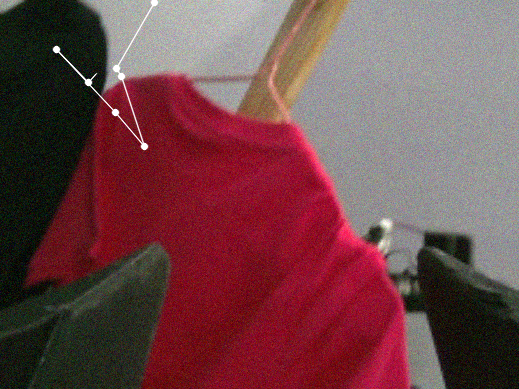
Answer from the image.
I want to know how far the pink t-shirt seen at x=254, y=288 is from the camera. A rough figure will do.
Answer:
roughly 340 mm
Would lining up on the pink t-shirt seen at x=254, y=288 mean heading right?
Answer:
no
